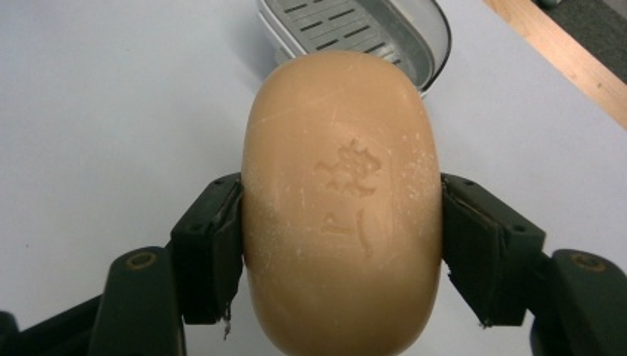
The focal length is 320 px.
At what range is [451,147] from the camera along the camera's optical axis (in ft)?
0.771

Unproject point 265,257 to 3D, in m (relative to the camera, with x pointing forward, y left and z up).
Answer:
(0.076, 0.011, -0.019)

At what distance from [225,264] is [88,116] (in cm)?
20.1

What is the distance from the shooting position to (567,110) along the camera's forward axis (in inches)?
9.94

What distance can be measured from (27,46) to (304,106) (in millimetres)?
255

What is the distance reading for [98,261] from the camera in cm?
19.5

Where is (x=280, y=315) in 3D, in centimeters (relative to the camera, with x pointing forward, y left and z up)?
(7.6, 0.8, -3.3)

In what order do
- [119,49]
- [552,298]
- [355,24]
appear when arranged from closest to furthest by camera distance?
[552,298] < [355,24] < [119,49]

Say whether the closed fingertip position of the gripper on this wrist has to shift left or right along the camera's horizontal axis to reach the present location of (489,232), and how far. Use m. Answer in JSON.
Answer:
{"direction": "right", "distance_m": 0.030}

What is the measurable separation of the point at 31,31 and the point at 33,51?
0.050 feet

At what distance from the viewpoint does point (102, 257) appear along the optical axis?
196mm

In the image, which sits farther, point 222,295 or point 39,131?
point 39,131

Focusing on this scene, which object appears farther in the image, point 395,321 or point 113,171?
point 113,171

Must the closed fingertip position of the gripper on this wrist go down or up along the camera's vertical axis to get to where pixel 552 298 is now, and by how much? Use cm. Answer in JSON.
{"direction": "down", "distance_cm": 1.7}

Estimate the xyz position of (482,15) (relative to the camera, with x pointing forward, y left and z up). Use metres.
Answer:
(0.266, -0.142, 0.135)

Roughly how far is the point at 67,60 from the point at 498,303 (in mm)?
283

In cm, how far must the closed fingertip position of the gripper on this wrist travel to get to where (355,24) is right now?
13.9

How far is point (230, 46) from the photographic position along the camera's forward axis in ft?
0.777

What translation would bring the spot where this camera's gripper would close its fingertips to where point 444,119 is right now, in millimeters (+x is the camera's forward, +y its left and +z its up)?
(128, -89, 50)

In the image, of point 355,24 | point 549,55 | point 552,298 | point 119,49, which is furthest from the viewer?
point 549,55

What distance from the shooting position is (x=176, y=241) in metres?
0.067

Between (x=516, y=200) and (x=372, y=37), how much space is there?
0.504ft

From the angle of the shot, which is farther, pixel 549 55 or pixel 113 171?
pixel 549 55

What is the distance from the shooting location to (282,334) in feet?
0.254

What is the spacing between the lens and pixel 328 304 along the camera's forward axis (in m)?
0.073

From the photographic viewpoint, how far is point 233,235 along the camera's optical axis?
78 millimetres
